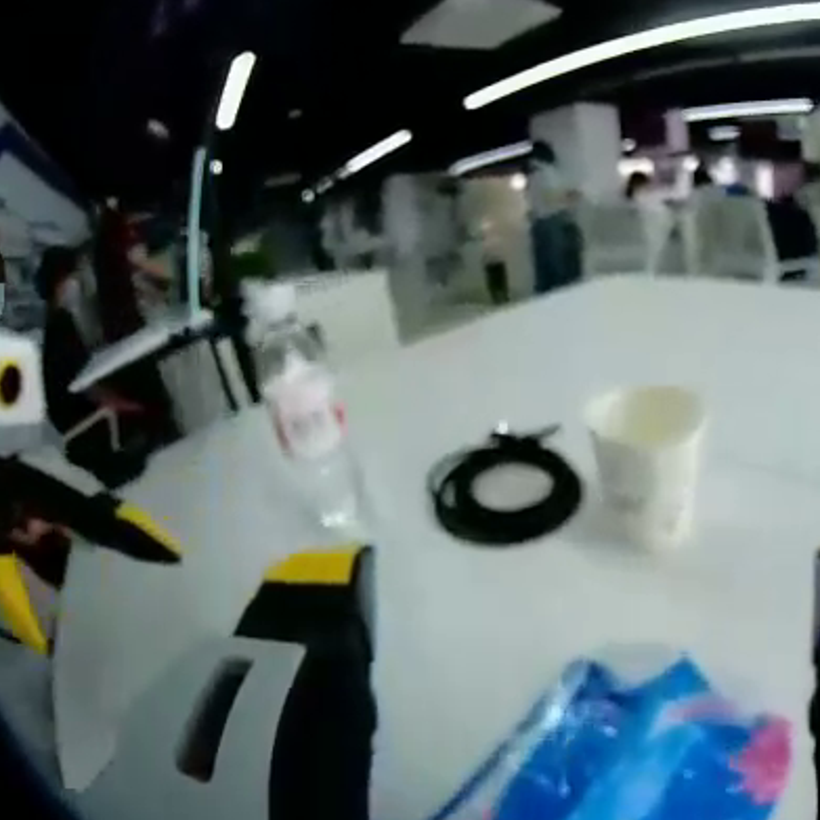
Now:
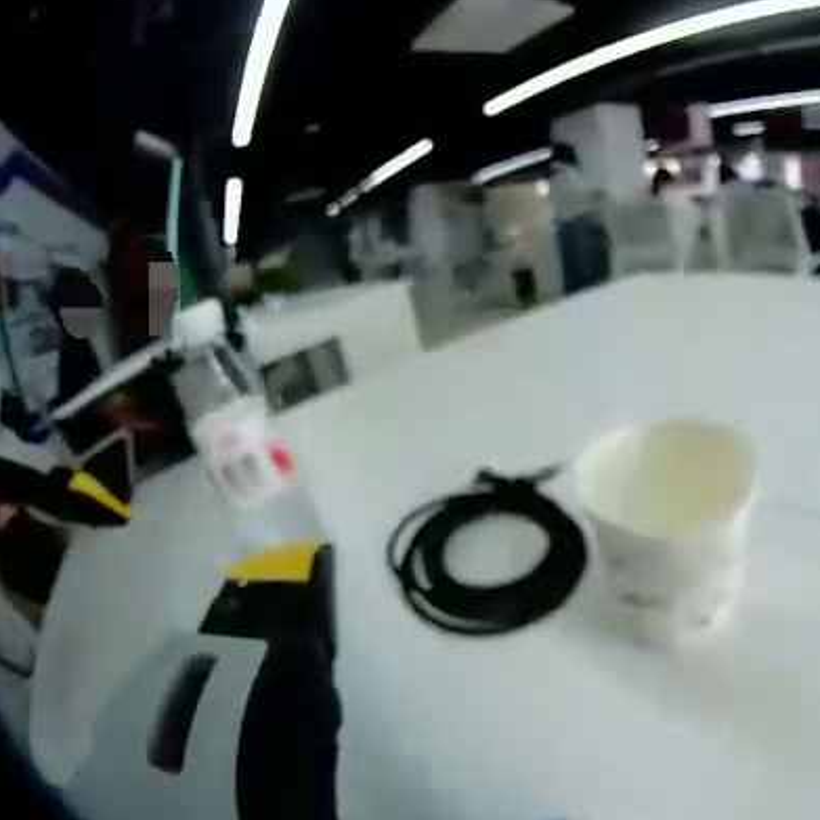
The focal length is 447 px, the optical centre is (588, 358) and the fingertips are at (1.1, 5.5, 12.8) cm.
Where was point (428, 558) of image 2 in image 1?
[458, 489]
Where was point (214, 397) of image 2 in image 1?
[281, 361]
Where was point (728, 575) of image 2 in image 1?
[688, 488]
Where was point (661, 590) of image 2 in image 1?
[638, 491]
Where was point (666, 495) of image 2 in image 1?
[644, 426]
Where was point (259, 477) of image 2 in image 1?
[324, 429]
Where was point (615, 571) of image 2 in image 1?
[607, 482]
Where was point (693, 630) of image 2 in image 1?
[664, 533]
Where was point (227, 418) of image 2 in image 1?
[293, 380]
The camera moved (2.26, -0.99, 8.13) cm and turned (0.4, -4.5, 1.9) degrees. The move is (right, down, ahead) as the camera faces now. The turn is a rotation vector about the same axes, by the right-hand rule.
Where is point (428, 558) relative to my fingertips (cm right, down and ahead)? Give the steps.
Match in image 1: (458, 489)
Lens distortion: too large to triangulate
Depth ≈ 21.6 cm
Right of the camera ≈ -8.8 cm
Down from the camera ≈ 11.0 cm
Offset = (right, down, depth) - fingertips = (-8.8, 11.0, 21.6) - (1.1, 5.5, 12.8) = (-9.9, 5.5, 8.8) cm
Between the fingers? no
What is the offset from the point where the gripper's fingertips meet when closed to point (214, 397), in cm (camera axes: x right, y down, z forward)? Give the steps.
Match in image 1: (281, 361)
Lens distortion: too large to triangulate
Depth ≈ 17.4 cm
Right of the camera ≈ -19.8 cm
Down from the camera ≈ 2.1 cm
Offset = (right, down, depth) - fingertips = (-19.8, 2.1, 17.4) - (1.1, 5.5, 12.8) = (-20.9, -3.4, 4.6) cm
Between the fingers? no
